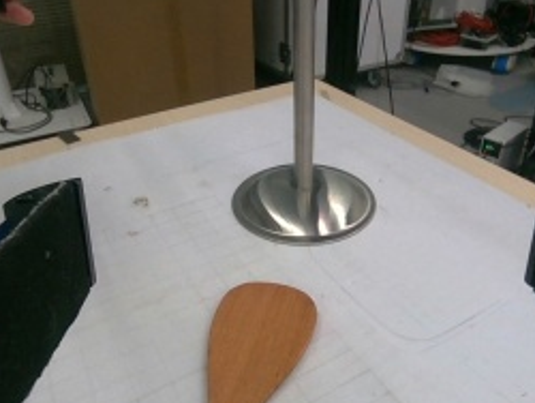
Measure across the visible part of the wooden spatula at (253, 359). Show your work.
Real span ≈ 6.0 cm
Edges: (208, 357), (295, 362)
Span in the image = √((295 - 208)² + (362 - 357)²) = 87 px
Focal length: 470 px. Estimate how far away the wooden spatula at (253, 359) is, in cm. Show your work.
Depth = focal length · real span / span in the image = 470 · 6.0 / 87 = 32.4 cm
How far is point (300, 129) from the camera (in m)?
0.440
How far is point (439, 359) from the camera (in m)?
0.315
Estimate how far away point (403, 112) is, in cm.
228.2
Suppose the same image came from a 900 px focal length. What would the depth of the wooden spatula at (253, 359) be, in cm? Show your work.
Depth = focal length · real span / span in the image = 900 · 6.0 / 87 = 62.1 cm
